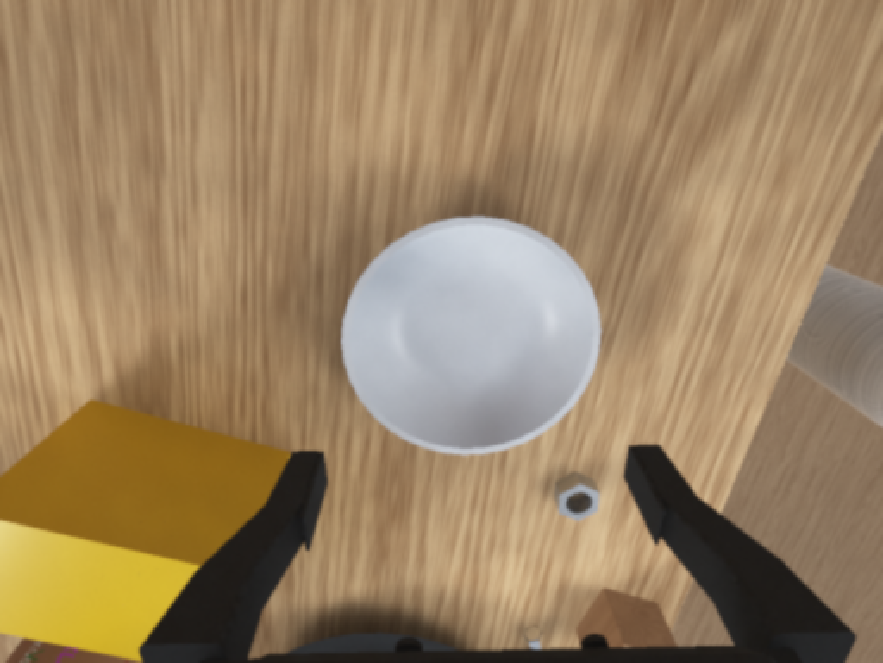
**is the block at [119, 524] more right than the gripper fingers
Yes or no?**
no

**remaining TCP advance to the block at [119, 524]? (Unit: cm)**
approx. 1.2 cm

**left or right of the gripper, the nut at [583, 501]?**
right

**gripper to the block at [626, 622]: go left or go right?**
right

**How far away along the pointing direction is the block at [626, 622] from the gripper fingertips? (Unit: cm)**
approx. 5.3 cm

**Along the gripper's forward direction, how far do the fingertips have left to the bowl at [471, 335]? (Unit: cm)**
approx. 7.5 cm

